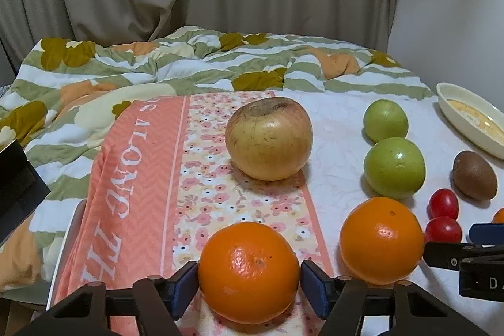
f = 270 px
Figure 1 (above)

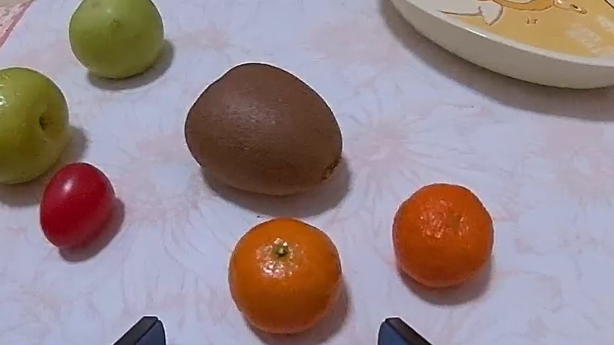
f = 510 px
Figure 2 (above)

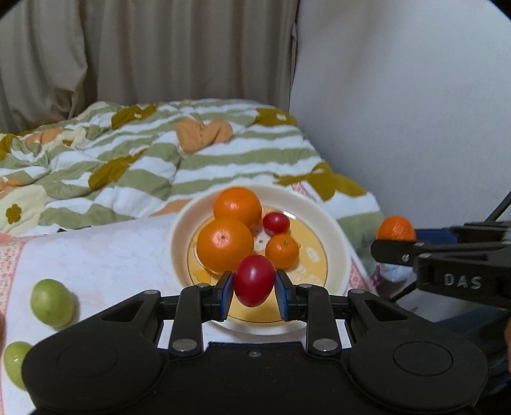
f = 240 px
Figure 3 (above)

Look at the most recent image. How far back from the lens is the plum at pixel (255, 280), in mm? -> 139 millimeters
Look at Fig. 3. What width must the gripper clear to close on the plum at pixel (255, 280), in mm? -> 25 millimeters
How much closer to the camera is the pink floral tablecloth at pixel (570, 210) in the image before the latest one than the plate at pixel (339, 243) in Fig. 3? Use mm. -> 79 millimeters
